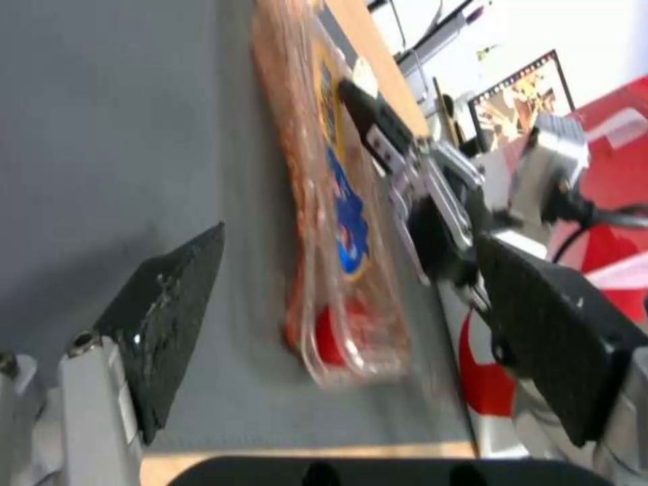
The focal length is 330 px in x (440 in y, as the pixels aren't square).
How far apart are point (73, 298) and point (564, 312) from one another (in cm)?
13.7

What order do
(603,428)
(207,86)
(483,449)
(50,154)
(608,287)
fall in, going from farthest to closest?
(483,449) > (608,287) > (207,86) > (50,154) > (603,428)

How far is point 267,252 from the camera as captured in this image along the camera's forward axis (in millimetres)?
179

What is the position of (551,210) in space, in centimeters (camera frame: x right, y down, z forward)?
(12.7, -1.3, 18.1)

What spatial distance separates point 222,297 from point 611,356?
130 millimetres

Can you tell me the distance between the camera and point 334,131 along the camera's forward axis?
0.687 ft

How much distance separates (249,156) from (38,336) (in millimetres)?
122

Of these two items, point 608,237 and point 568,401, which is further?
point 608,237

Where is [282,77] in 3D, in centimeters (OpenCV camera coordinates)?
(-2.5, -7.5, 20.0)

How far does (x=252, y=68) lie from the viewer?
0.724ft

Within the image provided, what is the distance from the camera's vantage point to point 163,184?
0.448 feet

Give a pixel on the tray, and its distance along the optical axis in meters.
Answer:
(337,223), 0.183 meters

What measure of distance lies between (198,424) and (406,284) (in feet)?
0.897

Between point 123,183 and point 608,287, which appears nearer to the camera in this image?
point 123,183

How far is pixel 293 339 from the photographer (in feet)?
0.552

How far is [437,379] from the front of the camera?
0.358 metres

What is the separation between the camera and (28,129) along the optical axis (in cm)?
10.1

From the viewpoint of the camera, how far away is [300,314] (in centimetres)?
16.2
